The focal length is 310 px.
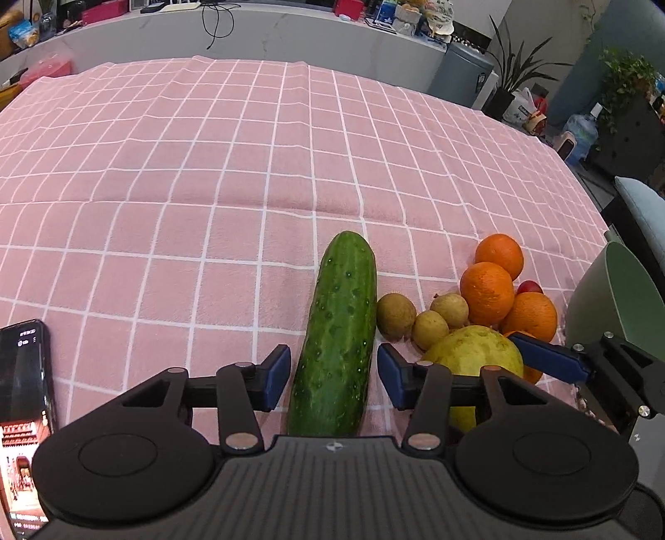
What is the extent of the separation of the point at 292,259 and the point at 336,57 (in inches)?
59.86

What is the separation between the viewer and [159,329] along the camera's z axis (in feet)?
0.54

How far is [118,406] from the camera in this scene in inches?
2.43

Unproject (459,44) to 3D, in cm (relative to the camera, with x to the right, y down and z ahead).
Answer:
(62.1, -116.0, 113.1)

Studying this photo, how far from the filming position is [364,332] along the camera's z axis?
15.6 centimetres

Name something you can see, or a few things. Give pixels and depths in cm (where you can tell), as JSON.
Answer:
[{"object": "phone", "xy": [22, 415]}, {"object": "green cucumber", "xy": [338, 332], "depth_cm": 15.0}, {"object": "pink checked cloth", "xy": [208, 187], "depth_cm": 22.9}]

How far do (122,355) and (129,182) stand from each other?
0.500 feet

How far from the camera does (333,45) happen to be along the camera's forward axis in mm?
1216

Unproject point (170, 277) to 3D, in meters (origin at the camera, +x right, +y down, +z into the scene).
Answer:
(-0.109, 0.001, 0.183)

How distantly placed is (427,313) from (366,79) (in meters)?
0.42

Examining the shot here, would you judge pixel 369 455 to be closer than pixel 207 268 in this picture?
Yes

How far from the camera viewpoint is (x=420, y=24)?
125.4cm

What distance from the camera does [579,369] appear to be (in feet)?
0.42

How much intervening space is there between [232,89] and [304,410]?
37.4cm

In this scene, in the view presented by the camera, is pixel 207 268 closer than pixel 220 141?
Yes

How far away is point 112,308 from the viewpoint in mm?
161

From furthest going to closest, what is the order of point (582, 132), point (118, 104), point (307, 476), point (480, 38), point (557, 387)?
point (582, 132) > point (480, 38) > point (118, 104) > point (557, 387) > point (307, 476)

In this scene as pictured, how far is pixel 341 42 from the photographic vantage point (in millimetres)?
1206
